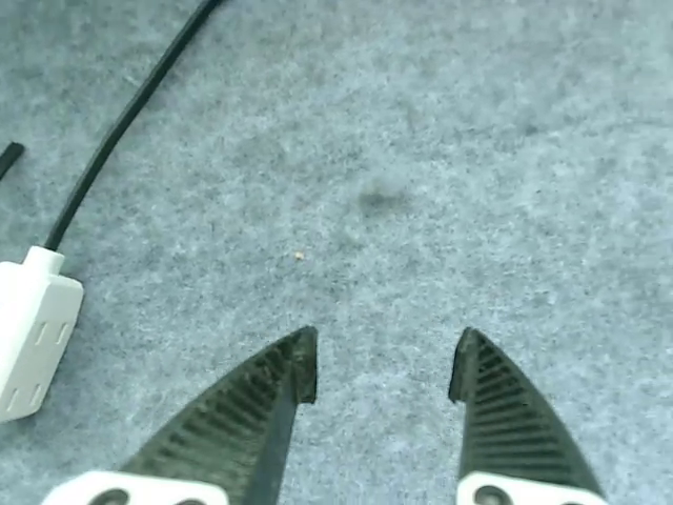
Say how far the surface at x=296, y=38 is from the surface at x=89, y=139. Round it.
Around 9 cm
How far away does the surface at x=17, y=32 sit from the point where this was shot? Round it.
Around 18 cm
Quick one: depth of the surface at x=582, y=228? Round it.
Around 18 cm
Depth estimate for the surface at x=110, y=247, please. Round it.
Around 18 cm
